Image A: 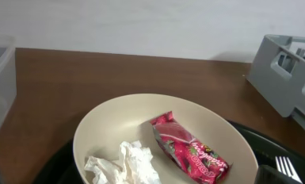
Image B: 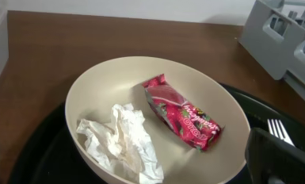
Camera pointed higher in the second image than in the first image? no
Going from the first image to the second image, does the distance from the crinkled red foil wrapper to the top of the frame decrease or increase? decrease
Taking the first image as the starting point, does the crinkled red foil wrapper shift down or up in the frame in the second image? up
